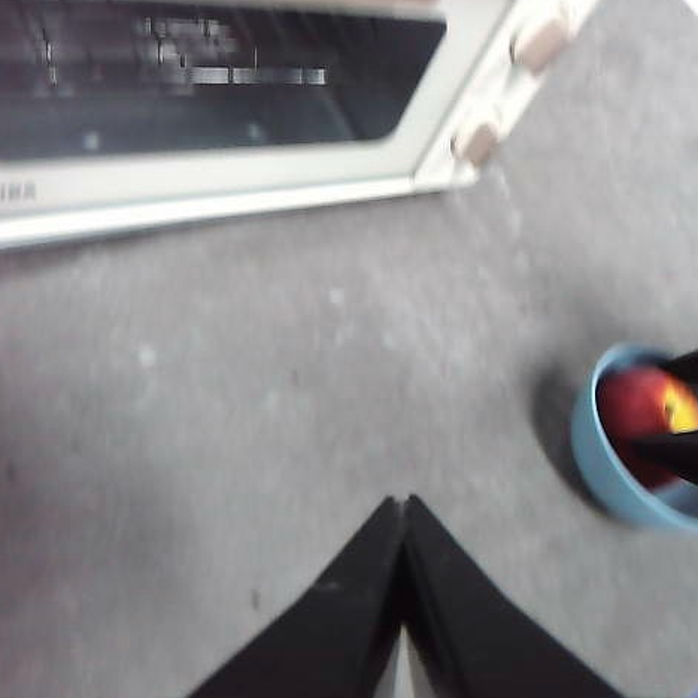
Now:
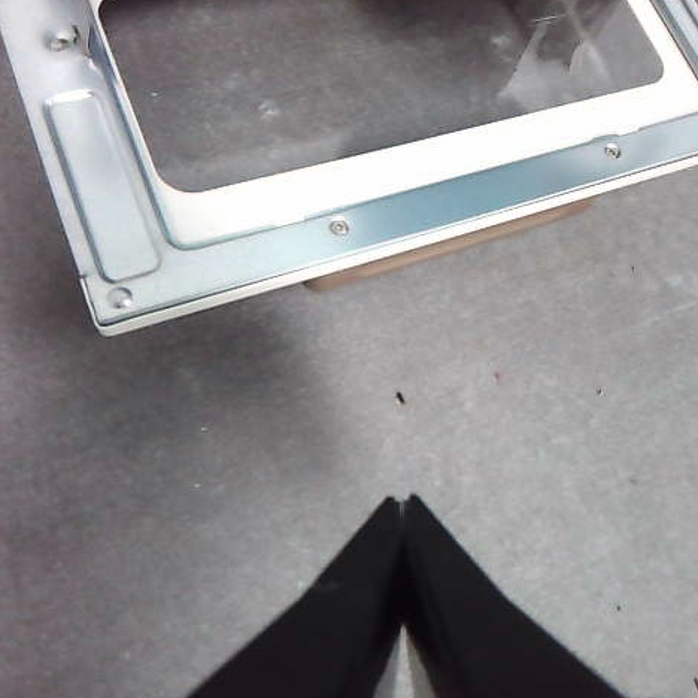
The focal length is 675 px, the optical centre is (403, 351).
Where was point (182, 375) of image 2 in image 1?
[59, 590]
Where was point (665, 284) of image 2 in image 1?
[469, 483]
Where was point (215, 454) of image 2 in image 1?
[87, 662]
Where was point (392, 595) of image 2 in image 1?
on the gripper
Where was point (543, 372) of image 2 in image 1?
hidden
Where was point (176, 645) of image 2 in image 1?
out of view
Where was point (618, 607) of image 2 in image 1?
out of view
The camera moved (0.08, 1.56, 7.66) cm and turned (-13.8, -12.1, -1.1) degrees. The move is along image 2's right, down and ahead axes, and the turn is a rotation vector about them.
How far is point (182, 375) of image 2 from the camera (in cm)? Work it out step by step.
In image 1: (59, 590)
Lens distortion: small
With the camera's turn undone = (59, 590) rotated by (13.8, 12.1, 1.1) degrees = (233, 402)
Shift in x = 233 − 182 = 51 px
Pixels from centre = 233 − 403 = -170 px
Depth = (focal length × move right − pixels from centre × move ahead) / shift = (675 × 0.08 − (-170) × 7.66) / 51 = (54 − (-1302.2)) / 51 = 1356.2 / 51 = 26.6 cm
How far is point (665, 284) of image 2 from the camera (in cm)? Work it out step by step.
In image 1: (469, 483)
Lens distortion: small
With the camera's turn undone = (469, 483) rotated by (13.8, 12.1, 1.1) degrees = (615, 323)
Shift in x = 615 − 665 = -50 px
Pixels from centre = 615 − 403 = 212 px
Depth = (focal length × move right − pixels from centre × move ahead) / shift = (675 × 0.08 − 212 × 7.66) / (-50) = (54 − 1623.92) / (-50) = -1569.92 / (-50) = 31.4 cm
